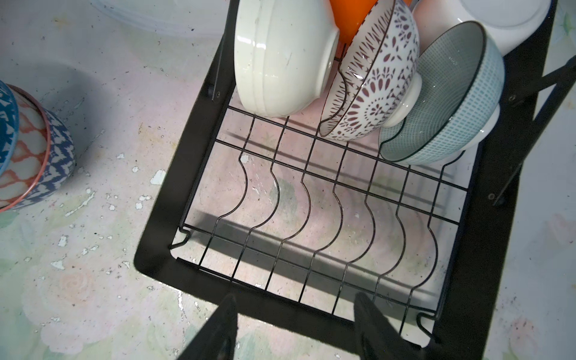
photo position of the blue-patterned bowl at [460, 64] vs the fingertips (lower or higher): higher
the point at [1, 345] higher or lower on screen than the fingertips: lower
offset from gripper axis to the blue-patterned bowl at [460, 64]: right 14.1 cm and up 9.8 cm
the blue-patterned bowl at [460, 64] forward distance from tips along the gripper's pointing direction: 13.4 cm
